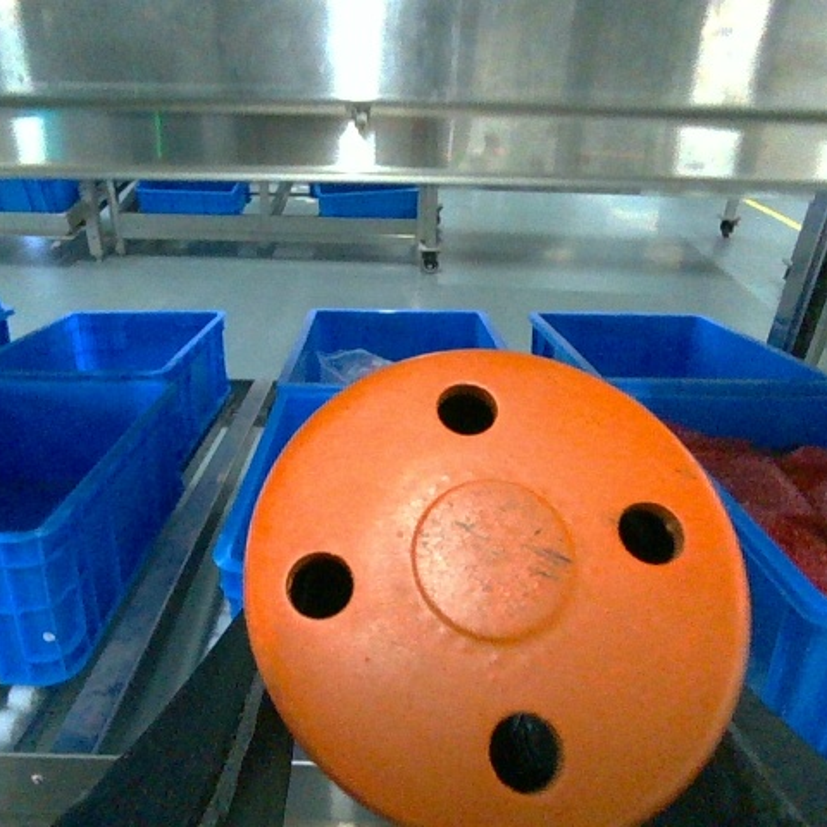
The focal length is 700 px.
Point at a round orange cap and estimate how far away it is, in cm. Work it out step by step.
Location: (493, 576)
Endpoints: (245, 589), (746, 589)
Apparent span = 746 − 245 = 501 px
Physical span ≈ 4.8 cm
Distance from the camera = focal length × physical span / apparent span = 700 × 4.8 / 501 = 6.7 cm
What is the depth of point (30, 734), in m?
0.612
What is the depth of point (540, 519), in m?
0.065
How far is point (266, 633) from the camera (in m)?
0.068
